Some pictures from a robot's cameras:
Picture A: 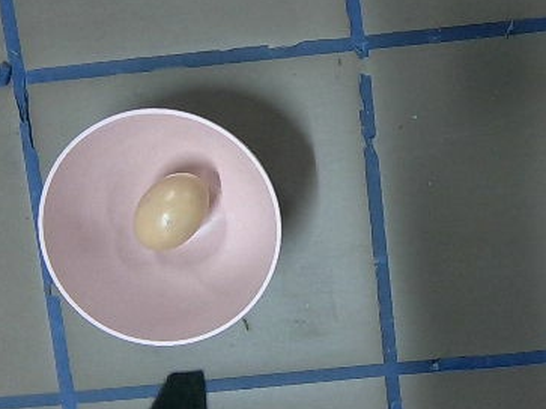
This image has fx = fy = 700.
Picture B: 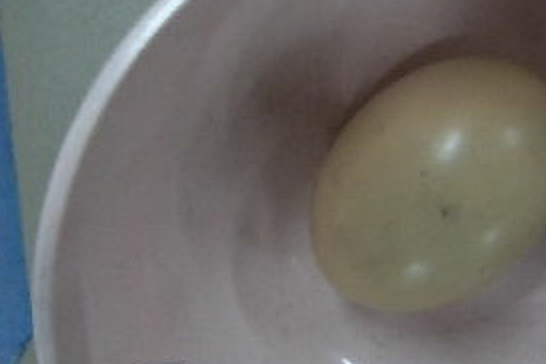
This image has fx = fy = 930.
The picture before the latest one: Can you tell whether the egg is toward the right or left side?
Left.

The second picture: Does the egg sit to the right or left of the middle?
Right.

